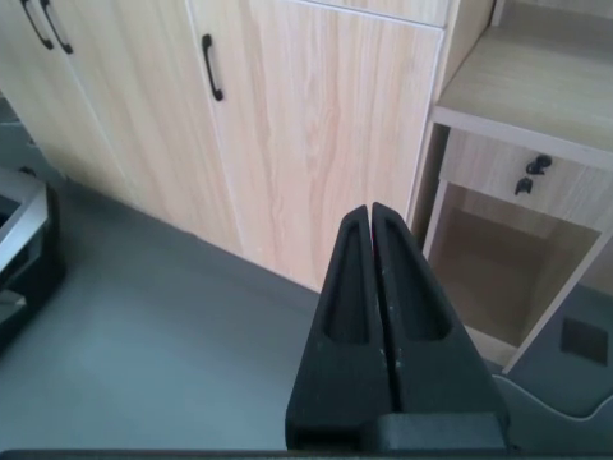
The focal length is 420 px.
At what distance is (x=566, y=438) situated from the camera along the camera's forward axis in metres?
0.961

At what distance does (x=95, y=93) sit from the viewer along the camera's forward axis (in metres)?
1.049

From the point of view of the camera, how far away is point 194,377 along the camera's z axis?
3.550 ft

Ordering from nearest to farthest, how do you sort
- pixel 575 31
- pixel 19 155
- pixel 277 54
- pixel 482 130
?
pixel 482 130
pixel 277 54
pixel 575 31
pixel 19 155

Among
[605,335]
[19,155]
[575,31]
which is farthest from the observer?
[19,155]

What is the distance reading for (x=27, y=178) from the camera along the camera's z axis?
119.0cm

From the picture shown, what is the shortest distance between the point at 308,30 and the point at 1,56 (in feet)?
3.045

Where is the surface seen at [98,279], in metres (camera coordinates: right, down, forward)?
(-0.628, 0.152, 1.289)

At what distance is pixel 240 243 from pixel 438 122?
697mm

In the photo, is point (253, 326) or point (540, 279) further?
point (253, 326)

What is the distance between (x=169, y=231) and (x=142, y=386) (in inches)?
20.05

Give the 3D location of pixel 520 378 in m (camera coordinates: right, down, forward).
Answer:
(0.564, 0.394, 1.057)

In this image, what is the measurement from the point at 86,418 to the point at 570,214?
1.150 metres

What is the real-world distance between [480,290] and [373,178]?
52.2 cm

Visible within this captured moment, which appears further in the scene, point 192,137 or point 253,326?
point 253,326

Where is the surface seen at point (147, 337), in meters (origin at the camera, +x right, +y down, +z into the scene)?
(-0.436, 0.300, 1.159)

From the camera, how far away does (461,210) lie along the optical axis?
125.4 centimetres

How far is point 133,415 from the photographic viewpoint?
40.48 inches

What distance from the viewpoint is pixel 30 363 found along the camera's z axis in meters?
1.128

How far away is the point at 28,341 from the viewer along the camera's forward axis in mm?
1169

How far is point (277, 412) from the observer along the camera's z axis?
1.008 m

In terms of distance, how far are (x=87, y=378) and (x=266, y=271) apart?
546 millimetres
